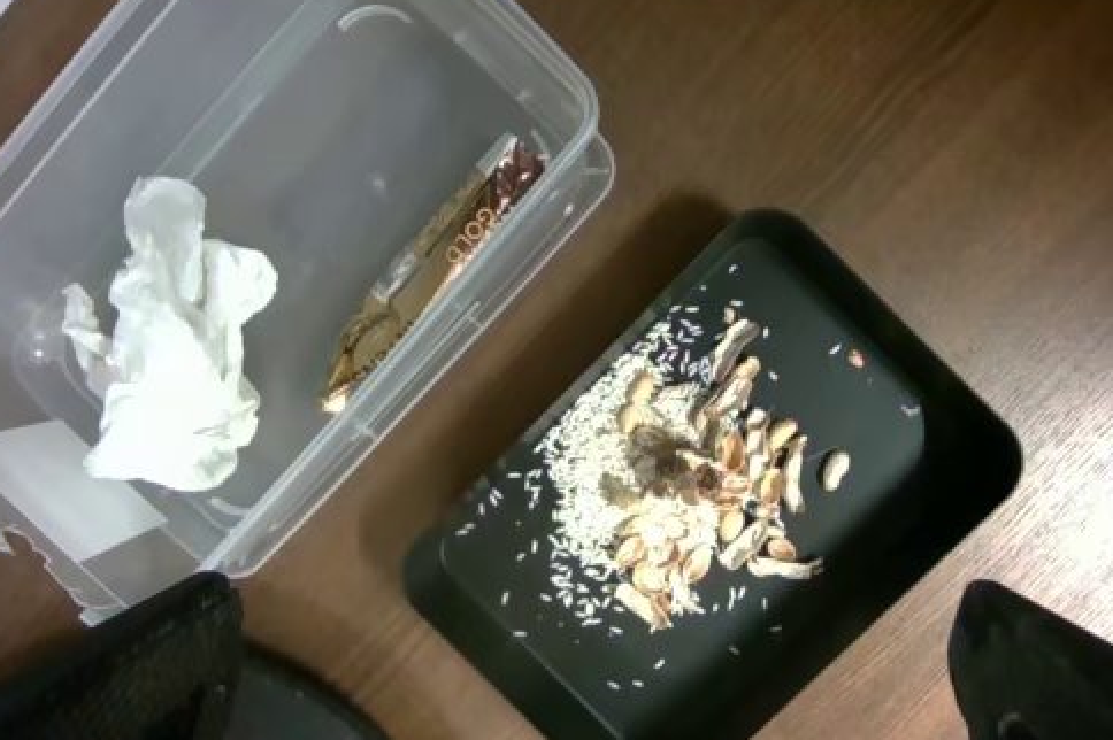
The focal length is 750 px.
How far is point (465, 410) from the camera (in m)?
0.412
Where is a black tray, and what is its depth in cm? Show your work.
Location: (920, 424)
Edge pixels: (519, 709), (903, 325)
Apparent span = √((903 - 519)² + (709 - 325)²) = 543 px
Physical span ≈ 28.7 cm
Distance = focal length × physical span / apparent span = 750 × 28.7 / 543 = 39.6 cm
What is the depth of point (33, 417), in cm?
39.8
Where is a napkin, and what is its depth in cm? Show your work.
Location: (173, 332)
Edge pixels: (144, 481), (185, 181)
Apparent span = √((185 - 144)² + (481 - 181)²) = 303 px
Physical span ≈ 14.7 cm
Distance = focal length × physical span / apparent span = 750 × 14.7 / 303 = 36.4 cm
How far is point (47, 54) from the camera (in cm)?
42.6
